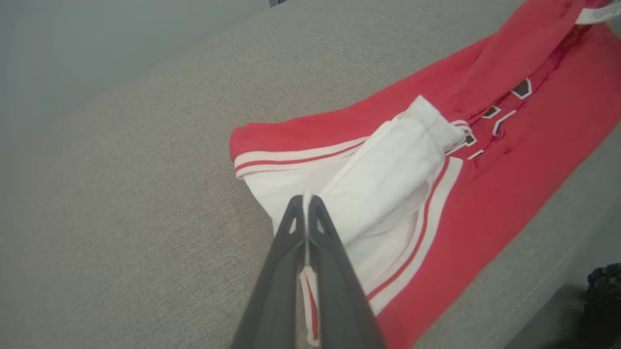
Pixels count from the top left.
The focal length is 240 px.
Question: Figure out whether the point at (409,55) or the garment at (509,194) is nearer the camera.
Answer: The garment at (509,194)

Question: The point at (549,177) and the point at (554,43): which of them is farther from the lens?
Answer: The point at (554,43)

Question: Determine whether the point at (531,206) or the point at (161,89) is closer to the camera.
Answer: The point at (531,206)

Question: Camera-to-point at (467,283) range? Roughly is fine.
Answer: 16 cm

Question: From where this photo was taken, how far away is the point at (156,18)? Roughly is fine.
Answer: 50 cm

